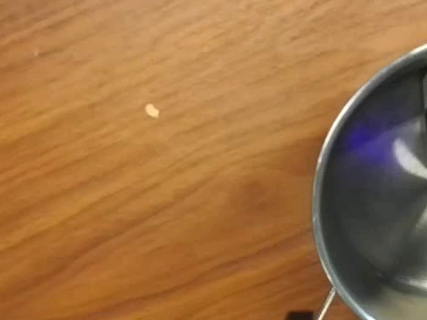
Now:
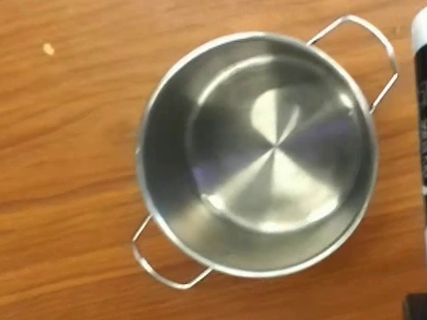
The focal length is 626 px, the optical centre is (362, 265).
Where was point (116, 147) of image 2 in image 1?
[246, 216]
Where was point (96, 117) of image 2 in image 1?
[217, 183]
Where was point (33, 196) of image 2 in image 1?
[152, 291]
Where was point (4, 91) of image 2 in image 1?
[105, 170]
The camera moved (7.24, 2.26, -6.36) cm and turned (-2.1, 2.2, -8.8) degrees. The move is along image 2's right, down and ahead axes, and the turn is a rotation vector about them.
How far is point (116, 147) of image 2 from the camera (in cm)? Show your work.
In image 1: (246, 216)
Lens distortion: small
Corrected for the turn = (246, 216) rotated by (2.1, -2.2, 8.8) degrees = (231, 173)
Shift in x = 231 - 116 = 115 px
Pixels from centre = 231 - 362 = -131 px
Depth = (focal length * move right - pixels from centre * move ahead) / shift = (626 * 7.24 - (-131) * (-6.36)) / 115 = (4532.24 - 833.16) / 115 = 3699.08 / 115 = 32.2 cm
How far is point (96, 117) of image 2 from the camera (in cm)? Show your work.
In image 1: (217, 183)
Lens distortion: small
Corrected for the turn = (217, 183) rotated by (2.1, -2.2, 8.8) degrees = (207, 135)
Shift in x = 207 - 96 = 111 px
Pixels from centre = 207 - 362 = -155 px
Depth = (focal length * move right - pixels from centre * move ahead) / shift = (626 * 7.24 - (-155) * (-6.36)) / 111 = (4532.24 - 985.8) / 111 = 3546.44 / 111 = 31.9 cm
